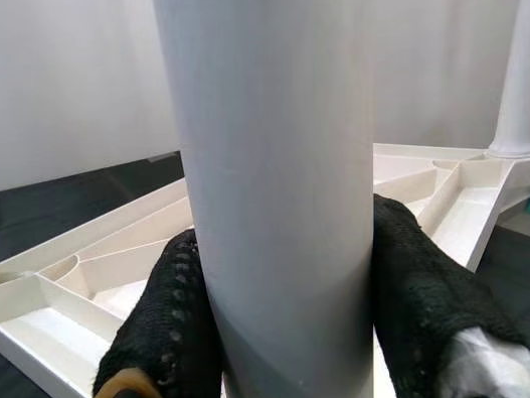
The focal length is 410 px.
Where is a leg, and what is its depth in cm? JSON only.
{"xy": [269, 191], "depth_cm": 6.0}
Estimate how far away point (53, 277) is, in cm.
32.1
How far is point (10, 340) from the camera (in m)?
0.242
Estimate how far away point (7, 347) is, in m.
0.250
